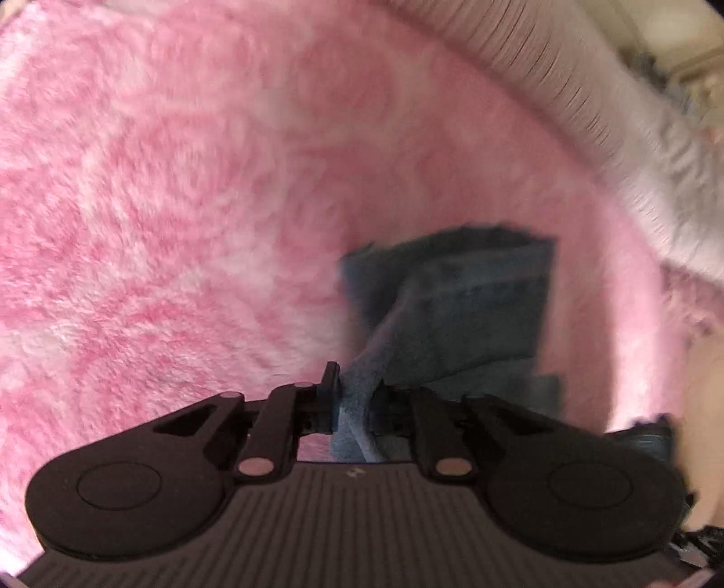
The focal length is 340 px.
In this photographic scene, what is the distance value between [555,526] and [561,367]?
0.33 metres

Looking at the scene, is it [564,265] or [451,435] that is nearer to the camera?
[451,435]

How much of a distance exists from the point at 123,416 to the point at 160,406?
2.4cm

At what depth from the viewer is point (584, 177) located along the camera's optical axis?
0.39 m

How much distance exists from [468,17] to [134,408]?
1.591 feet

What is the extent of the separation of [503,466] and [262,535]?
48 millimetres

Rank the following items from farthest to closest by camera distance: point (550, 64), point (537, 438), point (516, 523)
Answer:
point (550, 64) → point (537, 438) → point (516, 523)

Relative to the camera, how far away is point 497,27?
28.7 cm

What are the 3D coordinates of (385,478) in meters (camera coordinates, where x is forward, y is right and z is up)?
(0.059, 0.006, -0.036)

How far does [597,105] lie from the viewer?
345 mm

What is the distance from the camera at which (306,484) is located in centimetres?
5.6

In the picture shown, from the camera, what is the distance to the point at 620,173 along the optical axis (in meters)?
0.44

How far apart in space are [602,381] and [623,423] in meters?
0.16

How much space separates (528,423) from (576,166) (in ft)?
1.52

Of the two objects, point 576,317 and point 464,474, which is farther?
point 576,317

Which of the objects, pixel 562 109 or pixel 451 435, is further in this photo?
pixel 562 109

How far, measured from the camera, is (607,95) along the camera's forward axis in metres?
0.33

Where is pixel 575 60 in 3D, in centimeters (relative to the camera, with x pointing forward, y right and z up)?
(30.0, 29.5, 31.4)

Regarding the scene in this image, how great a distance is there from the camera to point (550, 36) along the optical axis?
0.28 metres

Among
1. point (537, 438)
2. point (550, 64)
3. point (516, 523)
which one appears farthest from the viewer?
point (550, 64)

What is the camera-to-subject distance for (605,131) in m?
0.38

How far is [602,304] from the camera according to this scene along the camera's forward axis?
37.7 cm

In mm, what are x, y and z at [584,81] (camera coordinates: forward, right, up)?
(321, 319, 297)
